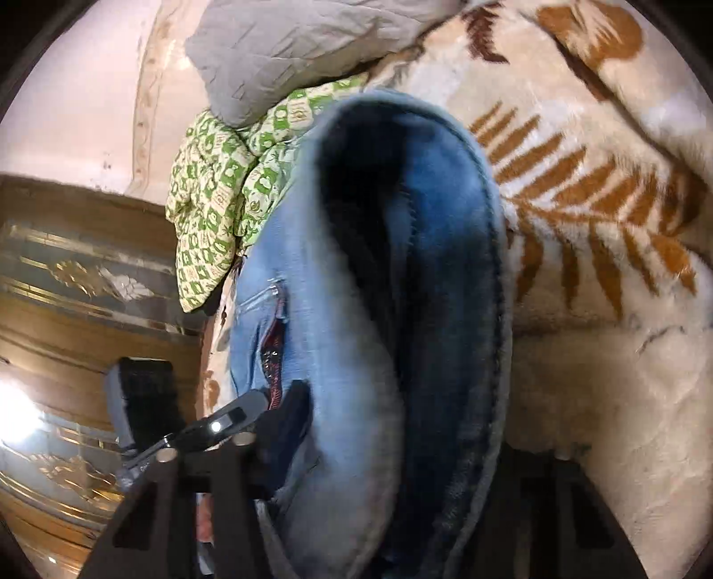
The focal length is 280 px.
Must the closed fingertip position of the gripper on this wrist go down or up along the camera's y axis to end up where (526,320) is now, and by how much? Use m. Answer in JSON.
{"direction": "up", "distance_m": 0.034}

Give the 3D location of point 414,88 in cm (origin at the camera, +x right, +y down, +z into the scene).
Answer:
(4.8, -20.2, 18.1)

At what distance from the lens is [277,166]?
37.2 centimetres

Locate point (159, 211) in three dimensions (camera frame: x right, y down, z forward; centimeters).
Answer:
(-90.8, -46.5, 92.7)

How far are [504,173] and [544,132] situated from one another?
35mm

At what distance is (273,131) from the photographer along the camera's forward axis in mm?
354

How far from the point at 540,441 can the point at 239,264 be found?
21.05 inches

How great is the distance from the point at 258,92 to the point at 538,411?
48.1cm

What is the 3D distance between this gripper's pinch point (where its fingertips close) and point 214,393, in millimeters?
414

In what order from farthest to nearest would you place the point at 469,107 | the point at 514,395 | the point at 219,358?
the point at 219,358
the point at 469,107
the point at 514,395

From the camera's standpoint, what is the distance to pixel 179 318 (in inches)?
38.01

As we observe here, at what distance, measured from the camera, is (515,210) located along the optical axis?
10.2 centimetres

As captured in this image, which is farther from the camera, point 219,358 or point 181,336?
point 181,336

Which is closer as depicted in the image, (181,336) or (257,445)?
(257,445)

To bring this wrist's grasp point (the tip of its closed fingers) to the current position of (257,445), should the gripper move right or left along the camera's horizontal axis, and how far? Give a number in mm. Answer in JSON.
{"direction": "left", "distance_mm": 32}

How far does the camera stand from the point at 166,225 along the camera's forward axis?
955 mm

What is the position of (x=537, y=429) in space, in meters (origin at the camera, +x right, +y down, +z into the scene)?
(0.063, 0.041, 0.077)

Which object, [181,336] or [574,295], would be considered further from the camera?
[181,336]

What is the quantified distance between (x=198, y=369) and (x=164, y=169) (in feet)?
2.865

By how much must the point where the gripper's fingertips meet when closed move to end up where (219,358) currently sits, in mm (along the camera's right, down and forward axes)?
(-265, 46, 330)

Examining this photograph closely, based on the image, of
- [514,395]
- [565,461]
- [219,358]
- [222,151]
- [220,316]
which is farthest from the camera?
[220,316]

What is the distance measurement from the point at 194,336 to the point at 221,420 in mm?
1042

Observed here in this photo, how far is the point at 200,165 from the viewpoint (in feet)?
1.481

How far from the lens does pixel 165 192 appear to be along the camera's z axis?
36.78 inches

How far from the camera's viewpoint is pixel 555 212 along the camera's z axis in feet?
0.281

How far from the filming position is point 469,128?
131 mm
